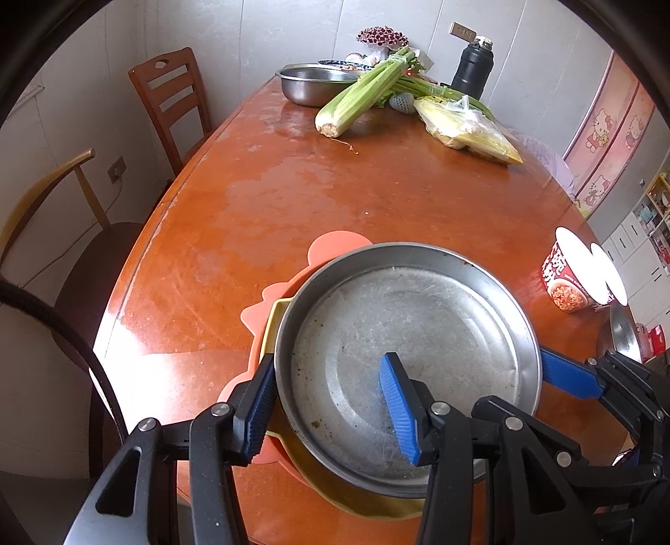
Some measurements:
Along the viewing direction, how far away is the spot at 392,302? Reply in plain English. 0.145 metres from the camera.
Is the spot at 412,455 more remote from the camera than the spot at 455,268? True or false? False.
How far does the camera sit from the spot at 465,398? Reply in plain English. Roughly 0.117 metres.
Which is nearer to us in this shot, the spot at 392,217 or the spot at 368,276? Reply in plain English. The spot at 368,276 is closer to the camera.
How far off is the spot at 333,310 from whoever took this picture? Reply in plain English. The camera is 0.140 metres from the spot at 333,310.
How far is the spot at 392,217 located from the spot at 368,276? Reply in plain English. Roughly 0.117 metres in a straight line.
